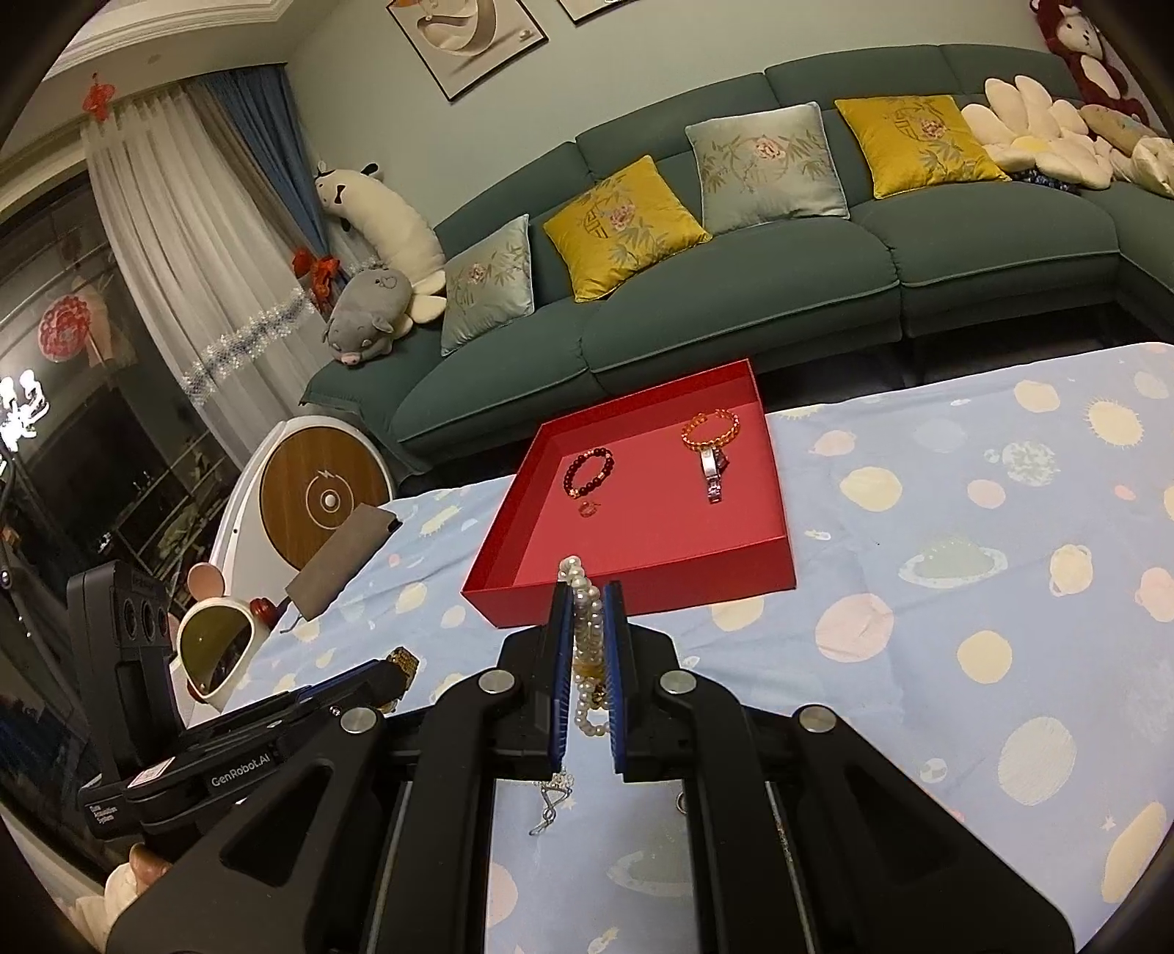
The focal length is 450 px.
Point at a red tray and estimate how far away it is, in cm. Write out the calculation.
Pixel: (646, 538)
Endpoints: (490, 529), (777, 472)
Apparent size = √((777 - 490)² + (529 - 472)²) = 293 px
Actual size ≈ 25.0 cm
Distance = focal length × actual size / apparent size = 450 × 25.0 / 293 = 38.4 cm
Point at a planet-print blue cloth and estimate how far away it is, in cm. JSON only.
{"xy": [927, 627], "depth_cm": 18.6}
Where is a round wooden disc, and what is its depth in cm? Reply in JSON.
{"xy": [320, 472], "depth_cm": 114.0}
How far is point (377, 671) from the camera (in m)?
0.17
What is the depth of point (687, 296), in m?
0.88
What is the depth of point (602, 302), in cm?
112.5
